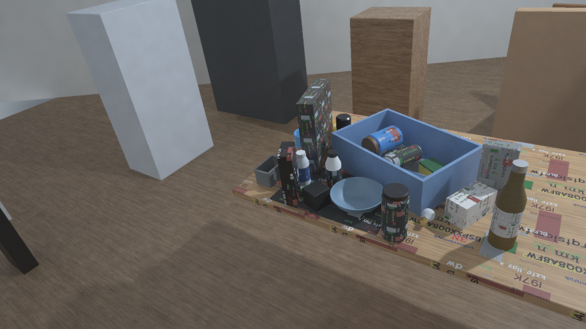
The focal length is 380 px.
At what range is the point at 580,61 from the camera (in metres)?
1.721

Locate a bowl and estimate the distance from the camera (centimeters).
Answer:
(357, 194), 113.7 centimeters

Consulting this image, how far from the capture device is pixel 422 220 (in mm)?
985

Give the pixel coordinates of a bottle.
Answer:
(333,168)

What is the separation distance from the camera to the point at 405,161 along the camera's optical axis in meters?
1.152

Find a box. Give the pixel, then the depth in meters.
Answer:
(316, 123), 1.167 meters

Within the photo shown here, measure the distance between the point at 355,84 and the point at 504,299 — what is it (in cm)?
146.0

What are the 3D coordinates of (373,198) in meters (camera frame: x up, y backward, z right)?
(-0.099, -1.106, 0.238)

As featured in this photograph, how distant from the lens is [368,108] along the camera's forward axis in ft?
8.065

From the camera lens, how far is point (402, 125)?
1.312 m

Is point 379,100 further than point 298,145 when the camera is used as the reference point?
Yes

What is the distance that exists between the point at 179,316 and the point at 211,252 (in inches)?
15.40

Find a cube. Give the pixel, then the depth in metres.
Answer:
[316, 196], 1.071 metres

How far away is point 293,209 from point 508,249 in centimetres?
56.7

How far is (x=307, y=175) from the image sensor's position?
1.198 metres

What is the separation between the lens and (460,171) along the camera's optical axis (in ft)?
3.466

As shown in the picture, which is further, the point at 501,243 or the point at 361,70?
the point at 361,70

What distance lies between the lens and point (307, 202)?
1.116m

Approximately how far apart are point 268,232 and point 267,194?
3.096 feet

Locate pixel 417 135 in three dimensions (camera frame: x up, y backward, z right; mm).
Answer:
(99, -1270, 422)

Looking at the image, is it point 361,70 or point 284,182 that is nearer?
point 284,182
